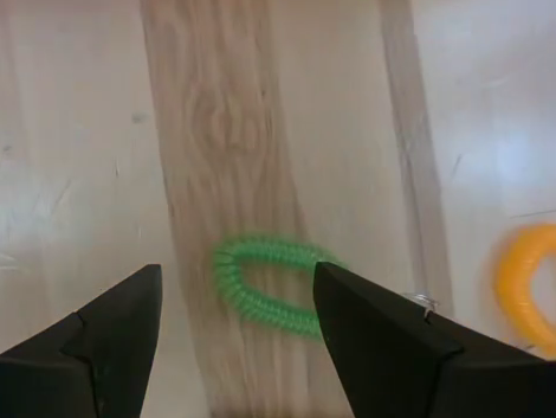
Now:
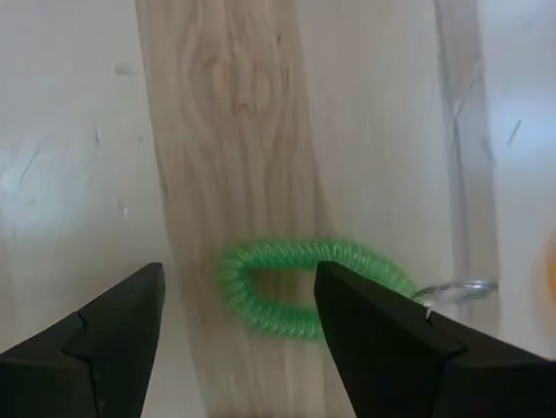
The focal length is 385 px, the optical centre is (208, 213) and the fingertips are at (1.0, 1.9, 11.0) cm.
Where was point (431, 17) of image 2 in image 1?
[384, 77]
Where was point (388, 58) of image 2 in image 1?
[351, 108]
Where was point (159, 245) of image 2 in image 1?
[166, 255]
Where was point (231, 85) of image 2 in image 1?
[225, 130]
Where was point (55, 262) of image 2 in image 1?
[79, 272]
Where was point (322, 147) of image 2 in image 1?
[299, 177]
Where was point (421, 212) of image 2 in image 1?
[383, 229]
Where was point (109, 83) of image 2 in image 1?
[127, 130]
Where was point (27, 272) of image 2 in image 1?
[56, 280]
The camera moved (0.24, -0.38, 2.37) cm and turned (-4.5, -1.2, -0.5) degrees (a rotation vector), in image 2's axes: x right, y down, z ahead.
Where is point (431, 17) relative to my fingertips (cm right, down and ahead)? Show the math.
Same point in image 1: (384, 77)
Lens distortion: small
Corrected for the turn = (384, 77) rotated by (4.5, 1.2, 0.5) degrees = (401, 42)
Shift in x = 401 - 431 = -30 px
Pixels from centre = 401 - 208 = 193 px
Depth = (focal length * move right - pixels from centre * move ahead) / shift = (385 * 0.24 - 193 * 2.37) / (-30) = (92.4 - 457.41) / (-30) = -365.01 / (-30) = 12.2 cm
Right of the camera ≈ 7.2 cm
Down from the camera ≈ -6.3 cm
Offset = (right, down, depth) - fingertips = (7.2, -6.3, 12.2) - (1.0, 1.9, 11.0) = (6.2, -8.2, 1.2) cm
Between the fingers? no
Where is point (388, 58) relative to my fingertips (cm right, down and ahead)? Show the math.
Same point in image 1: (351, 108)
Lens distortion: small
Corrected for the turn = (351, 108) rotated by (4.5, 1.2, 0.5) degrees = (365, 75)
Shift in x = 365 - 388 = -23 px
Pixels from centre = 365 - 208 = 157 px
Depth = (focal length * move right - pixels from centre * move ahead) / shift = (385 * 0.24 - 157 * 2.37) / (-23) = (92.4 - 372.09) / (-23) = -279.69 / (-23) = 12.2 cm
Right of the camera = (x - centre x) * depth / focal length = (388 - 208) * 12.2 / 385 = 5.7 cm
Down from the camera = (y - centre y) * depth / focal length = (58 - 213) * 12.2 / 385 = -4.9 cm
Offset = (right, down, depth) - fingertips = (5.7, -4.9, 12.2) - (1.0, 1.9, 11.0) = (4.7, -6.8, 1.2) cm
Between the fingers? no
